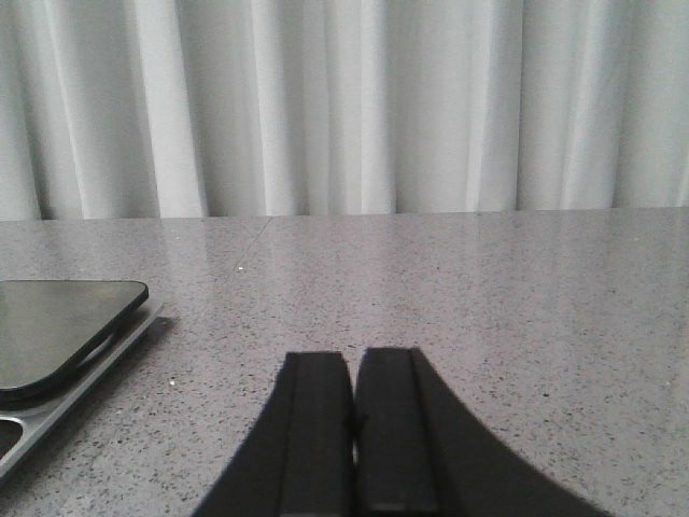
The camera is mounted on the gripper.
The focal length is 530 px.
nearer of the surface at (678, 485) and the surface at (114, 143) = The surface at (678, 485)
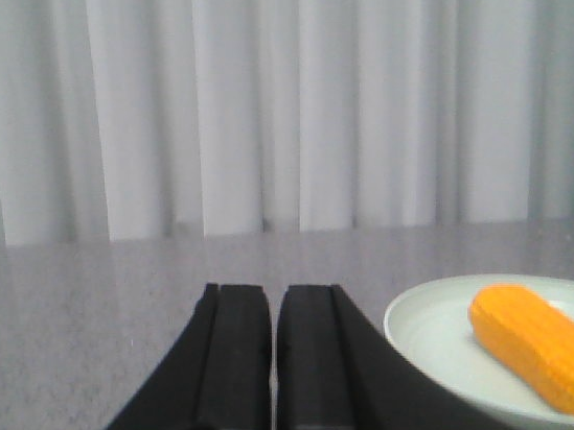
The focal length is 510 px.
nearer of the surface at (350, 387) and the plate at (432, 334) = The surface at (350, 387)
